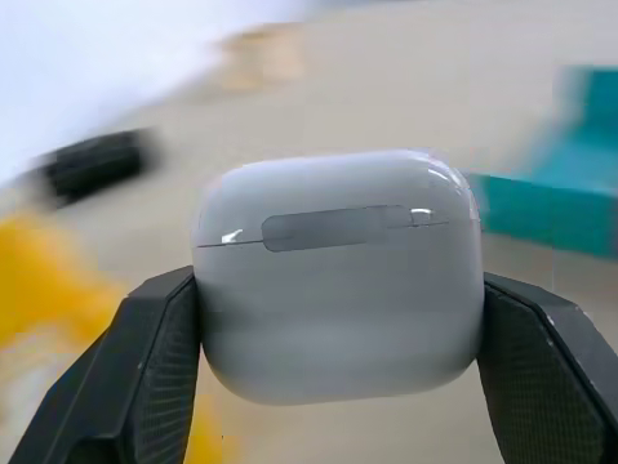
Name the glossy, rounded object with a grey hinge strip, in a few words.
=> A white earbud charging case
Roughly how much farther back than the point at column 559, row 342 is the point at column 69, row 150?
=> The extra depth of the point at column 69, row 150 over the point at column 559, row 342 is 47 cm.
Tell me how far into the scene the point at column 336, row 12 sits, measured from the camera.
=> The camera sees the point at column 336, row 12 at a depth of 86 cm.
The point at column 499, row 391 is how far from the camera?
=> The point at column 499, row 391 lies at roughly 9 cm from the camera.
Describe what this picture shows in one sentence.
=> Two dark gripper fingers hold a glossy white earbud case above a pale surface, with blurry yellow, black and teal objects in the background.
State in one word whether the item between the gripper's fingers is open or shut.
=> Shut
